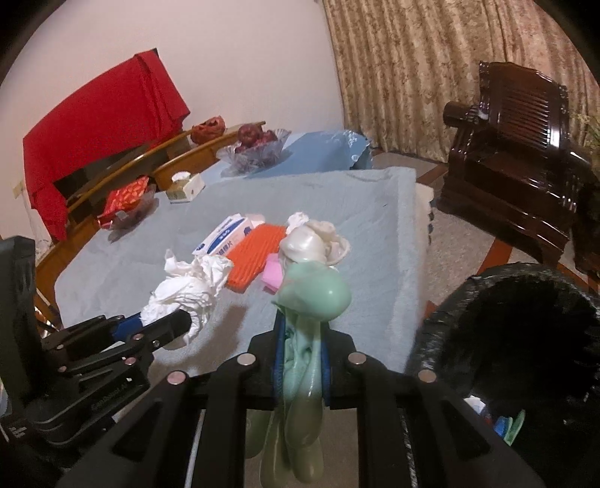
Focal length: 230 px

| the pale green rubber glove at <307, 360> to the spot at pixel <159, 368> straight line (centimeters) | 24.8 |
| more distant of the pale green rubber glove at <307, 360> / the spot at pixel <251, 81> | spot at pixel <251, 81> |
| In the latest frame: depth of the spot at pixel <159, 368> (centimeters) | 22.8 |
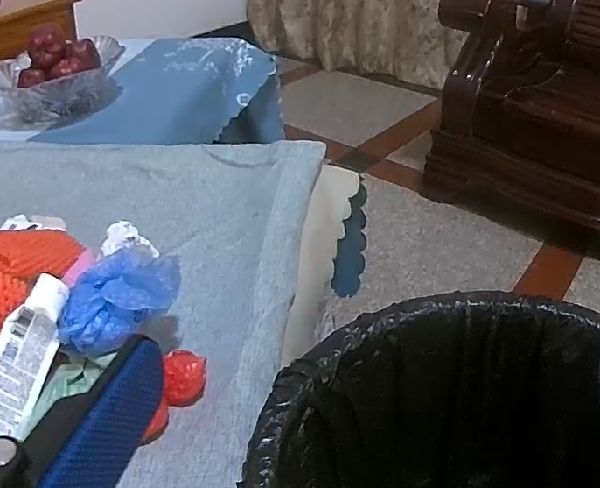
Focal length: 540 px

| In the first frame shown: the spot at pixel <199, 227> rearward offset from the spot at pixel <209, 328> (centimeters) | 21.9 |
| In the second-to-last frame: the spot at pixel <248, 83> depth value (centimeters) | 155.0 |
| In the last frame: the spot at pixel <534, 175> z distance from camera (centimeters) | 126.6 |
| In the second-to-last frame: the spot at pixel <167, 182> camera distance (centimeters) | 119.3 |
